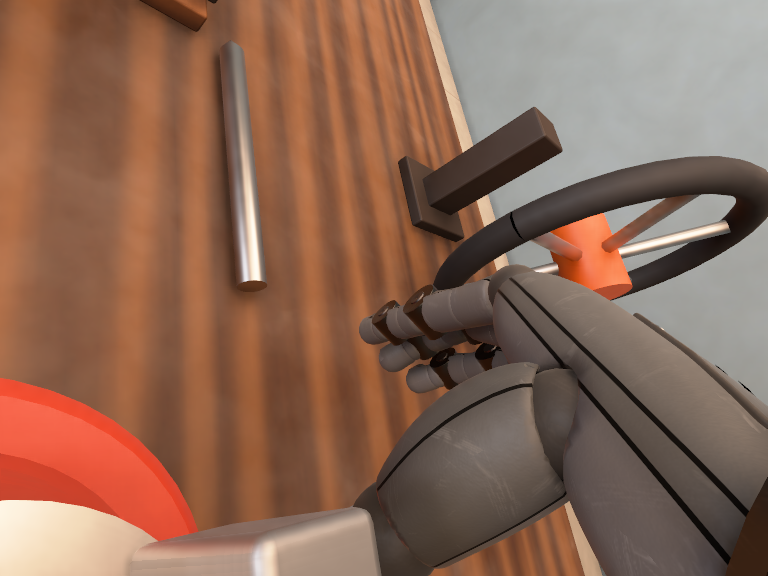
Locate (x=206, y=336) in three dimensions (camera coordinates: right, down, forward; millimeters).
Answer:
(-88, 24, 237)

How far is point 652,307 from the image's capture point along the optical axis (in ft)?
7.12

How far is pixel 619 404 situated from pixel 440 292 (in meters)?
0.08

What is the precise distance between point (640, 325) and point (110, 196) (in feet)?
0.76

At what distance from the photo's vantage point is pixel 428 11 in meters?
3.32

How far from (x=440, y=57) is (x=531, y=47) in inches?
24.08

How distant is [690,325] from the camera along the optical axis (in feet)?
6.76

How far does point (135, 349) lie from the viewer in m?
0.21

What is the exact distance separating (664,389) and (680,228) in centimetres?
246.2

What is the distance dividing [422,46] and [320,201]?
1.240 feet

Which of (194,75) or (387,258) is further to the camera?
(387,258)

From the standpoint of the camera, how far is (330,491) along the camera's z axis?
25.6 cm

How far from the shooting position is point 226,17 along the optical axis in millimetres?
342

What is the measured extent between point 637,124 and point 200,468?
2.65 meters

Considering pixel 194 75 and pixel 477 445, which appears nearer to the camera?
pixel 477 445

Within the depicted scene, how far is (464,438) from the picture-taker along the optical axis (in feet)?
0.25

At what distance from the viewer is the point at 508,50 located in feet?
9.55

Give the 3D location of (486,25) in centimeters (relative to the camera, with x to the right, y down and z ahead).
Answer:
(65.6, -168.0, 305.3)

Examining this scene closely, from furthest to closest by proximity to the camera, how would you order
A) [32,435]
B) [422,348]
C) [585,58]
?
[585,58], [422,348], [32,435]

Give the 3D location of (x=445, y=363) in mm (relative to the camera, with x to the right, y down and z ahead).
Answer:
(23, 28, 178)

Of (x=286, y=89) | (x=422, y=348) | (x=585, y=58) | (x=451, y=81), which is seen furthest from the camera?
(x=451, y=81)

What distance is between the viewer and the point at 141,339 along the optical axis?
8.38 inches

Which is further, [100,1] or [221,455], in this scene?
[100,1]
